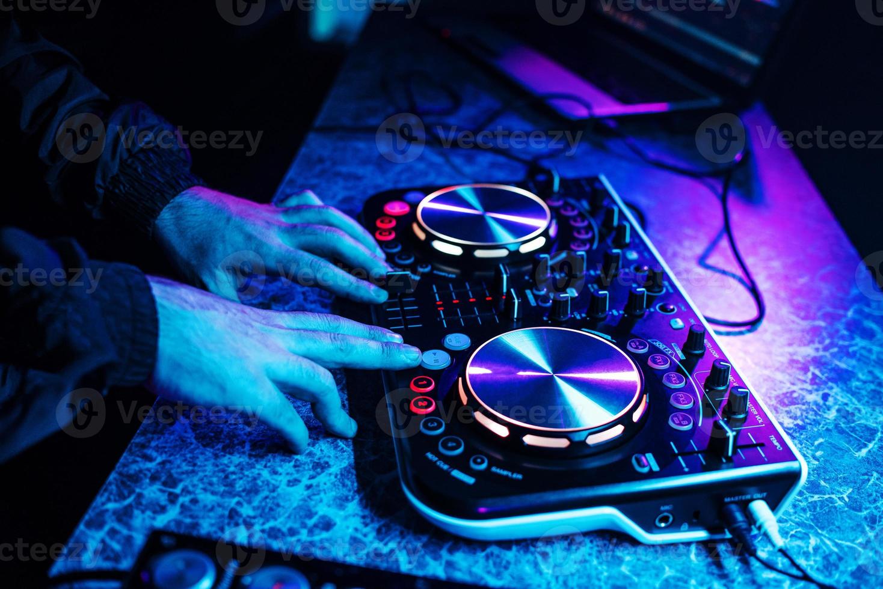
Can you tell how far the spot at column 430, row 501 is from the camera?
Looks like 600 millimeters.

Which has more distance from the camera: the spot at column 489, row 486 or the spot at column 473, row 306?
The spot at column 473, row 306 is more distant.

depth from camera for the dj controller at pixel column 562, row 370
Roughly 647 millimeters.

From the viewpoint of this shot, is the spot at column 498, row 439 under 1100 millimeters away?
yep

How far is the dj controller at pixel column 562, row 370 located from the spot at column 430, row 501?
Somewhere around 124 millimeters.

